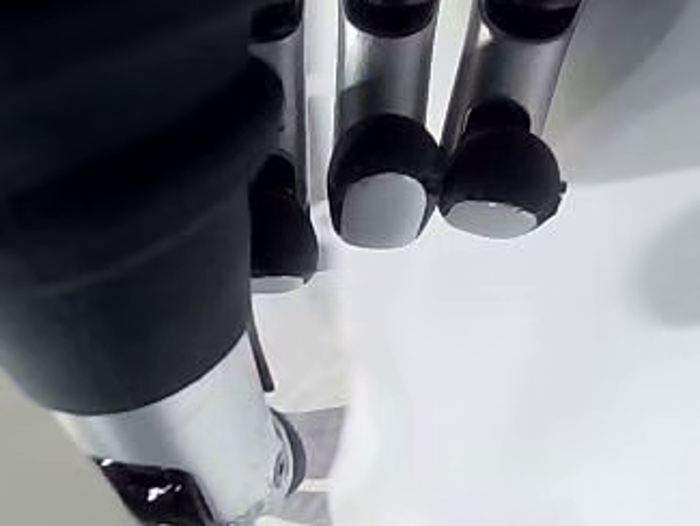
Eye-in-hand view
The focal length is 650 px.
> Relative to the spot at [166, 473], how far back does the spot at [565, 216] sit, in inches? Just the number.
3.0
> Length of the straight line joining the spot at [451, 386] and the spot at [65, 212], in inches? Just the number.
7.8
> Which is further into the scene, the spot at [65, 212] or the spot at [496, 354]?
spot at [496, 354]
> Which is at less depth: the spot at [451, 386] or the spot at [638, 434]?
spot at [638, 434]
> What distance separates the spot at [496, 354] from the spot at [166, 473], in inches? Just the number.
5.4
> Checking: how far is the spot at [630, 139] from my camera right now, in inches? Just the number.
7.0
